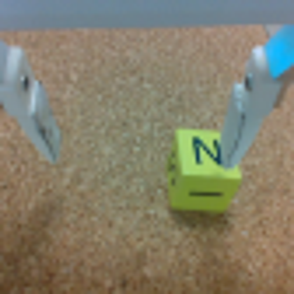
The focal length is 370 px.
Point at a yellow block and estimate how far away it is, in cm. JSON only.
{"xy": [197, 176], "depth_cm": 19.6}
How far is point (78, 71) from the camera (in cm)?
28.3
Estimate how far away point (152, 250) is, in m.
0.199
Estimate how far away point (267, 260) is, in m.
0.207
